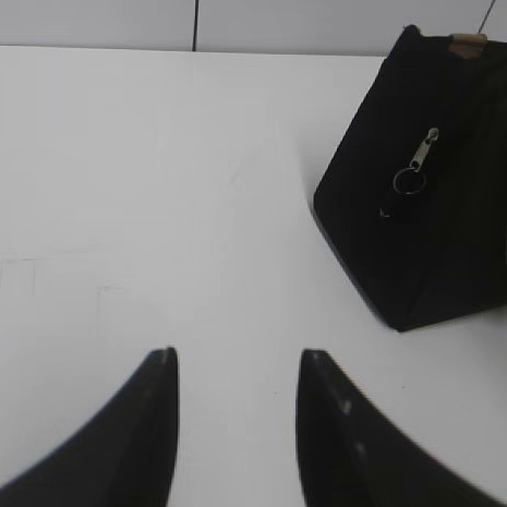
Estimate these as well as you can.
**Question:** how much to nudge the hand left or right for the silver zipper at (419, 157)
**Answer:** For the fingers to line up with the silver zipper at (419, 157), the hand should shift 12.9 cm right.

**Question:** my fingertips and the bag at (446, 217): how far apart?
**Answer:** The distance separating the bag at (446, 217) from the fingertips is 28.6 cm.

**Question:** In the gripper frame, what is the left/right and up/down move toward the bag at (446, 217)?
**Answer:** To center the bag at (446, 217) on the tool axis, the gripper moves 14.3 cm right and 4.2 cm down.

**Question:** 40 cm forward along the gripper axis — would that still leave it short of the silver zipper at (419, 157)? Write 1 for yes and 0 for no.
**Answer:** 0

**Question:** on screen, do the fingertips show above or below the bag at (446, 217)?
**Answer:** The fingertips appear below the bag at (446, 217) in the image.

